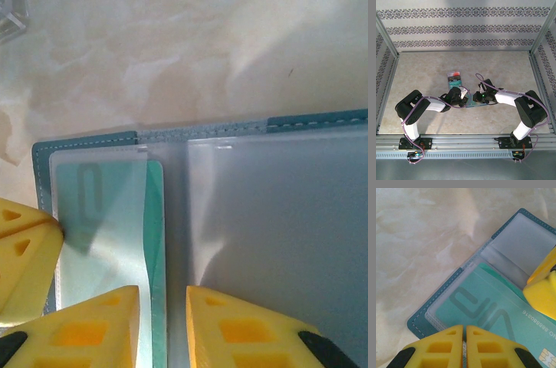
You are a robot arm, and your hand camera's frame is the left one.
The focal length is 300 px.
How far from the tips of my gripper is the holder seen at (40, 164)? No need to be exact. 8 centimeters
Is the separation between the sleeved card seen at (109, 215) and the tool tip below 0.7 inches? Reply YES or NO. NO
